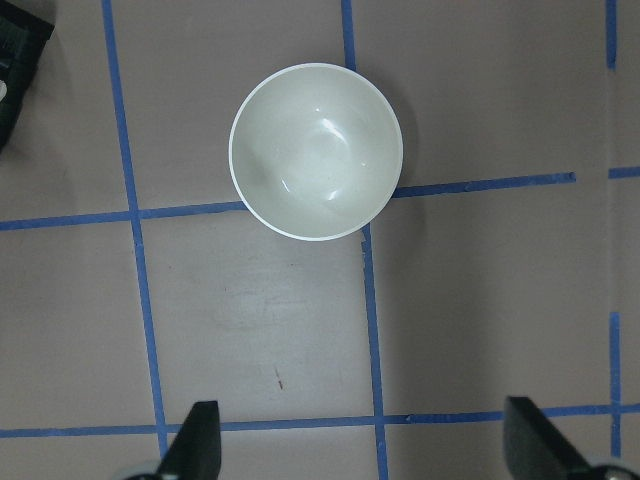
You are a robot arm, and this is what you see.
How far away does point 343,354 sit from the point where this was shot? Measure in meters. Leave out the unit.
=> 0.487
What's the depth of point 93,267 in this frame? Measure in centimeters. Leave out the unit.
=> 49.7
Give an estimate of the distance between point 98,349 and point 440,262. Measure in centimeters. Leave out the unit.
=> 37.9
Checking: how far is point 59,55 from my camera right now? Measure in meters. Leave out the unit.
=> 0.472
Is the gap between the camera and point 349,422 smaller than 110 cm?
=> Yes.
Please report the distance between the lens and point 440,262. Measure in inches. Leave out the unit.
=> 18.4
